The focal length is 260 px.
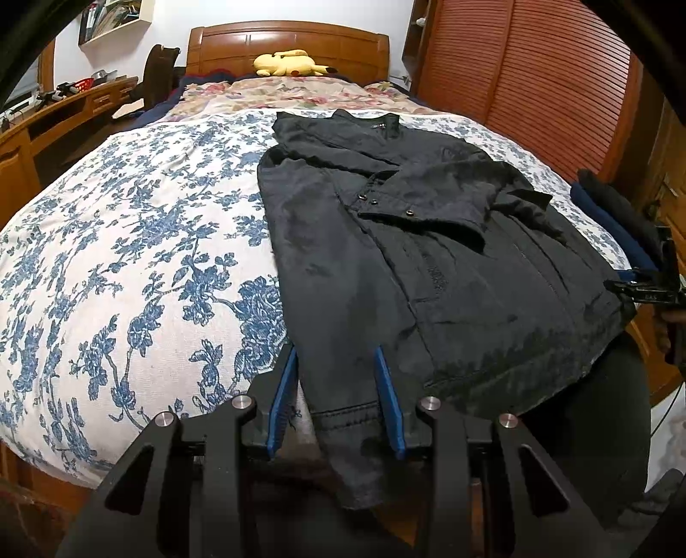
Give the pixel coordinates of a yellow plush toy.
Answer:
(292,62)

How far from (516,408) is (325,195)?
240 millimetres

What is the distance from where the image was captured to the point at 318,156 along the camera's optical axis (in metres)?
0.314

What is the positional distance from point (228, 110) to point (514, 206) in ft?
2.666

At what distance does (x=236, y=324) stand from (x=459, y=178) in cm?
35.2

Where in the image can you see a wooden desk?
[52, 120]

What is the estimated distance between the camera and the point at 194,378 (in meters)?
0.108

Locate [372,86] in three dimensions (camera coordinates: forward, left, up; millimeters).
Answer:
(1351, -247, 1340)

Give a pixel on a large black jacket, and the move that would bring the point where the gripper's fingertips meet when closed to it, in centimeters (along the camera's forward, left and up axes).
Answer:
[407, 258], offset (4.8, -5.1, 5.7)

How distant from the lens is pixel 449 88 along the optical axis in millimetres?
1084

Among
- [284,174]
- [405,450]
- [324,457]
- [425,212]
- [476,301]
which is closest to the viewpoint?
[405,450]

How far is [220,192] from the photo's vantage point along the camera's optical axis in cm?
25.9

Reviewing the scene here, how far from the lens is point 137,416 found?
3.59 inches

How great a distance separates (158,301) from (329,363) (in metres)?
0.105

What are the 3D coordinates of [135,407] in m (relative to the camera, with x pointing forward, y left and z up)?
(0.093, 0.097, -0.057)

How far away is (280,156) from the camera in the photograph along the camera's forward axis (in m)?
0.307

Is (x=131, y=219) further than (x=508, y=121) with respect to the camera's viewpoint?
No

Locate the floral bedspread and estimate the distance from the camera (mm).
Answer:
(129, 258), 163 mm

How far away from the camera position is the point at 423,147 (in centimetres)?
48.4

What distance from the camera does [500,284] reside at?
17.9cm

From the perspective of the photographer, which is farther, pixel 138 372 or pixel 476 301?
pixel 476 301
